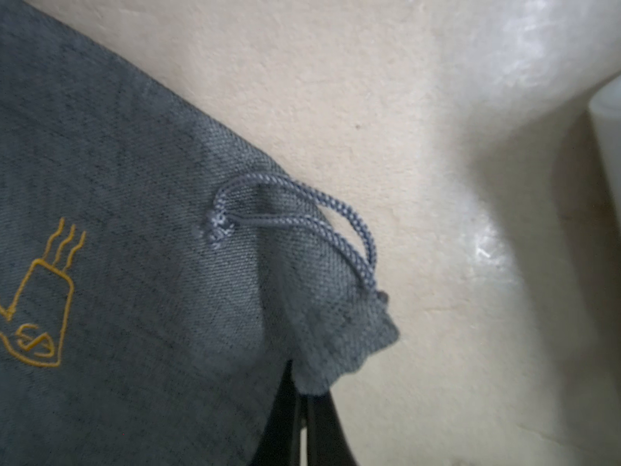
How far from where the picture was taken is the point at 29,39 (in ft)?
0.268

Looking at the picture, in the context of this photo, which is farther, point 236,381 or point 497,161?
point 236,381

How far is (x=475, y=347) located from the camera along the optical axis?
10.4cm

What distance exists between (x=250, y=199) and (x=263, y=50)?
0.044 meters

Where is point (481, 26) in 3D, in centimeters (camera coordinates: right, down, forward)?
(5.0, -5.7, 7.6)

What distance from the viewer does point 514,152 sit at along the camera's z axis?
0.277 feet

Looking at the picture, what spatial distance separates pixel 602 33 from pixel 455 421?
13.7 cm

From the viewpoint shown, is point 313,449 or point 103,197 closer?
point 313,449

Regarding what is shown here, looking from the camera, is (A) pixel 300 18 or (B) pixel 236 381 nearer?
(A) pixel 300 18

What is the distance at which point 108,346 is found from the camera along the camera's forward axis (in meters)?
0.109

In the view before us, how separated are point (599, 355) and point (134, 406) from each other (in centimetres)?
19.0

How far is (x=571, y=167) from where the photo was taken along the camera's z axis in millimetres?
84

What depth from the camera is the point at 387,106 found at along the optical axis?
83 mm

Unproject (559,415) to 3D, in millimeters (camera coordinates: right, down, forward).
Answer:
(102, 69, 110)

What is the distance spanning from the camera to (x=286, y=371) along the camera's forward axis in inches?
3.40

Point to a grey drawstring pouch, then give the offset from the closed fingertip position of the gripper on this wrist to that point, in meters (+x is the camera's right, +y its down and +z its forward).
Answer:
[129,242], offset (-0.067, -0.045, 0.000)

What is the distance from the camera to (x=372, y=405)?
0.376 feet
